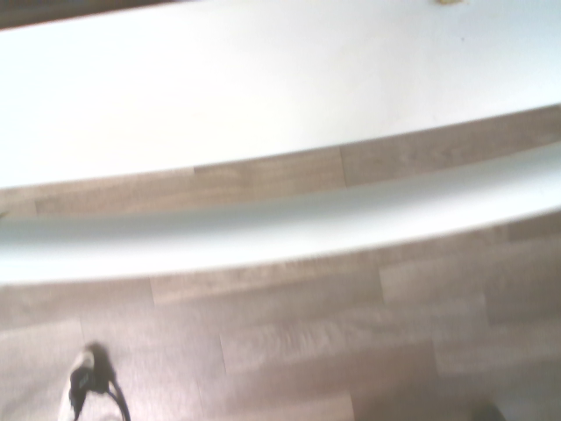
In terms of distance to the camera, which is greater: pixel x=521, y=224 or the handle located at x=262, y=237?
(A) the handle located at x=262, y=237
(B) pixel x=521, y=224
B
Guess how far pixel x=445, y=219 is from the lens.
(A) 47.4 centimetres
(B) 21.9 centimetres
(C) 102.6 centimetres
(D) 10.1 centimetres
B
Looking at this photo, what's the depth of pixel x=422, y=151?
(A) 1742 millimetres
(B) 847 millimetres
B
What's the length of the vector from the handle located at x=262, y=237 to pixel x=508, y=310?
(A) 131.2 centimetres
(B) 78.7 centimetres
B
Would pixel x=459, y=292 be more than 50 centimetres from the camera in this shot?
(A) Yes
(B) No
A
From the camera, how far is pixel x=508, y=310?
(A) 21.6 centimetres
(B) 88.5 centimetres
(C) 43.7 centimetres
B
